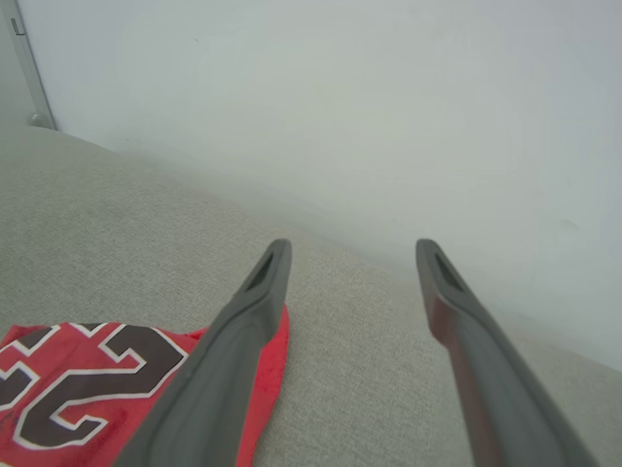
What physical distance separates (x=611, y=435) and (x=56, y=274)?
1.672 ft

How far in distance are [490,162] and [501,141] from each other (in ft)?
0.100

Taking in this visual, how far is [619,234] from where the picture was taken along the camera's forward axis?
0.363 metres

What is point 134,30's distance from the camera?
617mm

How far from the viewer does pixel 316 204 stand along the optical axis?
0.589m

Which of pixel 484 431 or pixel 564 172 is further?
pixel 564 172

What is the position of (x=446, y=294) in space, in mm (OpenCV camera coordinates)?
(35, 16, 79)

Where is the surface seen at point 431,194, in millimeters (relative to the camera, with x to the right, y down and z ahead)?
(185, -60, 470)

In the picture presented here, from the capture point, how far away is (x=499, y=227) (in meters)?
0.440

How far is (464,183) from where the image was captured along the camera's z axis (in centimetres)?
43.8

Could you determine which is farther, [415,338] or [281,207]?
[281,207]

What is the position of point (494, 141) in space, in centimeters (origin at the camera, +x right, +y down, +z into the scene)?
(24.4, -12.4, 39.3)

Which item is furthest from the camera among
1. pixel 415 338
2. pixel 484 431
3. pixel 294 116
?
pixel 294 116

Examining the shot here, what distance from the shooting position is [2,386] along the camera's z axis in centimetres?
17.4

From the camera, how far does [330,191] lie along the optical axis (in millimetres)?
561

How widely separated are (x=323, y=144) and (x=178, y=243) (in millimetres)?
280

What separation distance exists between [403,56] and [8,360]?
18.59 inches

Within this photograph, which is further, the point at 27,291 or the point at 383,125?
the point at 383,125

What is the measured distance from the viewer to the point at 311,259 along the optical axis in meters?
0.375

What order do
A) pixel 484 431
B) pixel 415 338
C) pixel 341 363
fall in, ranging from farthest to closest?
pixel 415 338, pixel 341 363, pixel 484 431

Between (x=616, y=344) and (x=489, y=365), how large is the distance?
58.5cm

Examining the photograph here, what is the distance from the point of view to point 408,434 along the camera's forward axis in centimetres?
22.0

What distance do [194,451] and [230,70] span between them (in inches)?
23.50
